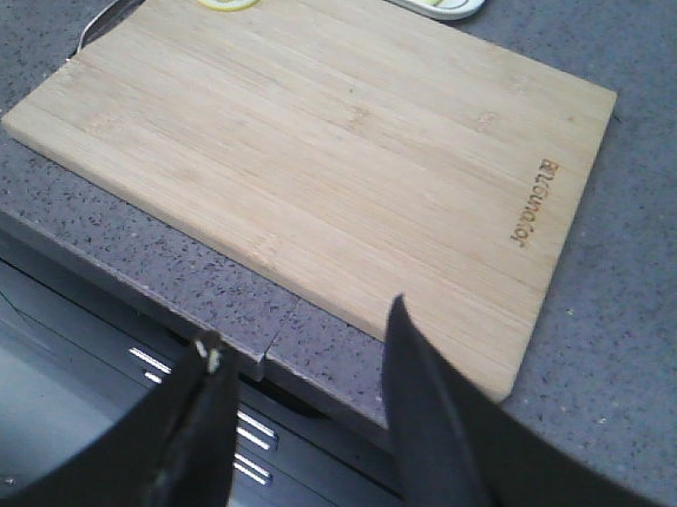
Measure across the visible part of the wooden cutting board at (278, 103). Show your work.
Real span ≈ 32.1 cm
Endpoints: (122, 23), (559, 248)
Apparent span = √((559 − 122)² + (248 − 23)²) = 492 px
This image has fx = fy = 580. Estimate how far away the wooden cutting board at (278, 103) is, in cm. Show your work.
Distance = focal length × real span ÷ apparent span = 580 × 32.1 ÷ 492 = 37.8 cm
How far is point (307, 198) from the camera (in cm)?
34.2
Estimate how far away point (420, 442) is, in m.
0.082
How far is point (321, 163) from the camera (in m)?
0.356
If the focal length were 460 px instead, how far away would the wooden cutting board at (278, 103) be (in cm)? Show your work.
Distance = focal length × real span ÷ apparent span = 460 × 32.1 ÷ 492 = 30.0 cm
